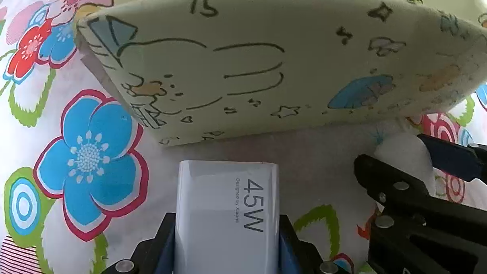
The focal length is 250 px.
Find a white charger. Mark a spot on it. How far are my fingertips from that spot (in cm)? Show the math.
Where the fingertips would meet: at (223, 219), depth ≈ 13.1 cm
White charger: at (226, 227), depth ≈ 9.9 cm
Ahead = object depth − fingertip depth = 9.9 − 13.1 = -3.2 cm
Right of the fingertips ≈ 0.1 cm
Down from the fingertips ≈ -0.5 cm
Distance = √(ahead² + right² + down²) = √((-3.2)² + 0.1² + (-0.5)²) = 3.2 cm
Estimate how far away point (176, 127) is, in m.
0.104
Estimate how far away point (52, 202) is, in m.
0.129
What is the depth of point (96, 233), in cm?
12.5
